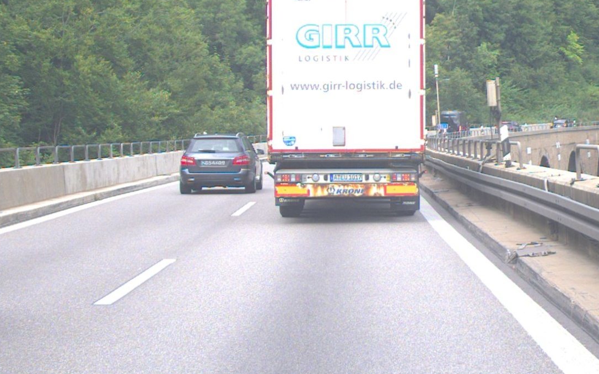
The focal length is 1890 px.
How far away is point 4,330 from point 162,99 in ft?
209

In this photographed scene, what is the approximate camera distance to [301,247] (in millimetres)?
26062

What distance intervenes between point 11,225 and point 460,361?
62.2ft

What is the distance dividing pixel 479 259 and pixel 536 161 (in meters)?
5.32

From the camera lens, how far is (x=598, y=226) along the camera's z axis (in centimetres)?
1895

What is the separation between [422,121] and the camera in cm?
2950

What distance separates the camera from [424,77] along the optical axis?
96.7 ft

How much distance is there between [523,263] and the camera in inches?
826

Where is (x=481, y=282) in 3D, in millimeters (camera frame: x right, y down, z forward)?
(1905, 988, 19717)

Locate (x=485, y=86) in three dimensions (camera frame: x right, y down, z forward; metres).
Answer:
(2.93, -1.57, 29.64)

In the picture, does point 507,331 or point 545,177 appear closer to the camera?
point 507,331

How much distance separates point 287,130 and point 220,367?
17.1 m

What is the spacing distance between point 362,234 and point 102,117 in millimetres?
46914

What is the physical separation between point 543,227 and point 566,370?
45.6 feet

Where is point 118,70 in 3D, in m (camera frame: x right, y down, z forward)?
(-7.16, -4.61, 75.20)

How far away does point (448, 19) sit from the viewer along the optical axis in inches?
1158

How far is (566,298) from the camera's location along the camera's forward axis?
16.6 m

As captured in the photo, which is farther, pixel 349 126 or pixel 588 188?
pixel 349 126

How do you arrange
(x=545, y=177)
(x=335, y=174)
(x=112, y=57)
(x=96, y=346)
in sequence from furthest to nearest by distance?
(x=112, y=57)
(x=335, y=174)
(x=545, y=177)
(x=96, y=346)

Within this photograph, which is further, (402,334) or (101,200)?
(101,200)

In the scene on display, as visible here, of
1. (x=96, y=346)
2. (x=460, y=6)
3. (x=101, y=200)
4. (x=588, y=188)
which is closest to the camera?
(x=96, y=346)

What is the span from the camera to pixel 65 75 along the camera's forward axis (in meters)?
74.2

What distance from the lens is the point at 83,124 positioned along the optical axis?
77611 millimetres
